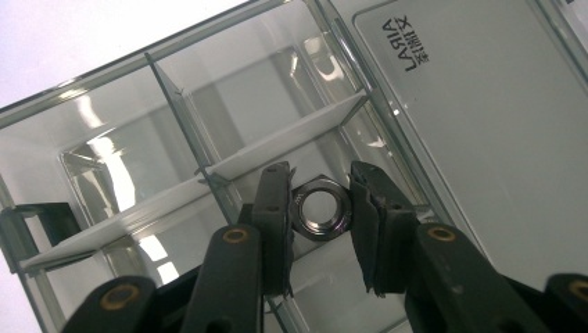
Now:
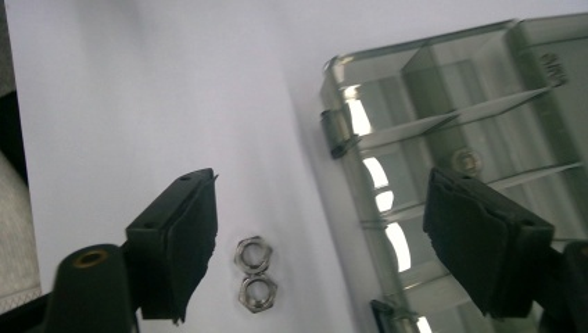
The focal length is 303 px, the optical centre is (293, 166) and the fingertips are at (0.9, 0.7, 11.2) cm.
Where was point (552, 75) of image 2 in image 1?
[404, 51]
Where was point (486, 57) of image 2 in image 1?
[307, 40]
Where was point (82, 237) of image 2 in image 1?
out of view
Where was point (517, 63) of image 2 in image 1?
[340, 47]
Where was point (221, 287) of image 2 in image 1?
out of view
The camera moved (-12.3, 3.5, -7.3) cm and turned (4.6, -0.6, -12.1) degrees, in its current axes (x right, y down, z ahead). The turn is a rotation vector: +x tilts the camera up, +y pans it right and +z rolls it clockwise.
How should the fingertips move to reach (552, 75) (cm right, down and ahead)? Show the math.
Same point in image 1: (404, 51)
Lens distortion: small
With the camera's turn undone = (404, 51) rotated by (-4.6, 0.6, 12.1) degrees = (424, 103)
Disparity in x = 424 - 552 = -128 px
Pixels from centre = 424 - 293 = 131 px
Depth = (focal length × move right - pixels from centre × move ahead) / disparity = (303 × (-12.3) - 131 × (-7.3)) / (-128) = (-3726.9 - (-956.3)) / (-128) = -2770.6 / (-128) = 21.6 cm
Right of the camera ≈ 18.7 cm
Down from the camera ≈ -6.5 cm
Offset = (right, down, depth) - fingertips = (18.7, -6.5, 21.6) - (0.9, 0.7, 11.2) = (17.8, -7.2, 10.4) cm
Would closing now pinch that exact spot? no
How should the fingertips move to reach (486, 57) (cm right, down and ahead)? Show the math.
Same point in image 1: (307, 40)
Lens distortion: small
With the camera's turn undone = (307, 40) rotated by (-4.6, 0.6, 12.1) degrees = (333, 73)
Disparity in x = 333 - 486 = -153 px
Pixels from centre = 333 - 293 = 40 px
Depth = (focal length × move right - pixels from centre × move ahead) / disparity = (303 × (-12.3) - 40 × (-7.3)) / (-153) = (-3726.9 - (-292)) / (-153) = -3434.9 / (-153) = 22.5 cm
Right of the camera ≈ 14.5 cm
Down from the camera ≈ -8.2 cm
Offset = (right, down, depth) - fingertips = (14.5, -8.2, 22.5) - (0.9, 0.7, 11.2) = (13.6, -8.9, 11.3) cm
Would closing now pinch that exact spot? no
